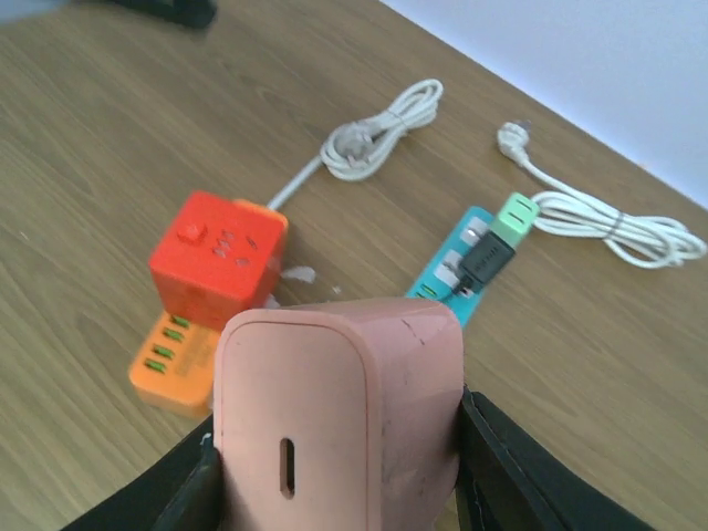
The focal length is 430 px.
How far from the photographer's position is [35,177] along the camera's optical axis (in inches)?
13.68

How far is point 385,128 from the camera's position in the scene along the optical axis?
44.4 cm

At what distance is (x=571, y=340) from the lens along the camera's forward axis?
376 mm

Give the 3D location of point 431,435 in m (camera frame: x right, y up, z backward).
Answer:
(0.014, -0.031, -0.080)

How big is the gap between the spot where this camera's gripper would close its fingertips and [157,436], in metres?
0.224

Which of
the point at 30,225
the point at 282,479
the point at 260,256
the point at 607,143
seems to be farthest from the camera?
the point at 607,143

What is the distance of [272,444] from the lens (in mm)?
69

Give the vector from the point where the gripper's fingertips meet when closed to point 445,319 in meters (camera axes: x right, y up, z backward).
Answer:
(0.020, 0.021, -0.001)

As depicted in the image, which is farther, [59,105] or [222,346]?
[59,105]

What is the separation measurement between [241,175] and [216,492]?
36.0 centimetres

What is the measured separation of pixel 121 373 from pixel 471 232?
0.952 ft

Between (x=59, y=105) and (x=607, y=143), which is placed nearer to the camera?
(x=59, y=105)

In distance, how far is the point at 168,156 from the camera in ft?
1.276

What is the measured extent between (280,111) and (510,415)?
0.362 m

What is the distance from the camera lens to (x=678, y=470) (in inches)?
13.05

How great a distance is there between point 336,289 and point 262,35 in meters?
0.356

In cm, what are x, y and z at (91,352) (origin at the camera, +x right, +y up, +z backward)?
(-17.6, -5.7, -28.5)

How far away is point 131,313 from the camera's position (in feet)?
1.001

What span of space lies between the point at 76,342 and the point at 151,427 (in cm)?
7.9

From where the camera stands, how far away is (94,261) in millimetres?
320

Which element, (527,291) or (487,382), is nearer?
(487,382)

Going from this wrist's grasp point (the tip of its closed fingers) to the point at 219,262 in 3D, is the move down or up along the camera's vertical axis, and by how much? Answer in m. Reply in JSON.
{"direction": "up", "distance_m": 0.035}

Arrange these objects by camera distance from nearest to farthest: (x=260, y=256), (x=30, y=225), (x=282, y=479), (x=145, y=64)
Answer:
1. (x=282, y=479)
2. (x=260, y=256)
3. (x=30, y=225)
4. (x=145, y=64)

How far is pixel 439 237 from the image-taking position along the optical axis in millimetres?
408

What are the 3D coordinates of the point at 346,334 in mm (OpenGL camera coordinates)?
(-1, -10, -66)

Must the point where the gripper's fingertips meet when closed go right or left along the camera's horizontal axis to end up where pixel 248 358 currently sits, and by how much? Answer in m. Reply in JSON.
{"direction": "left", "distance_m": 0.018}

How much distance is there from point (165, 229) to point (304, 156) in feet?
0.498
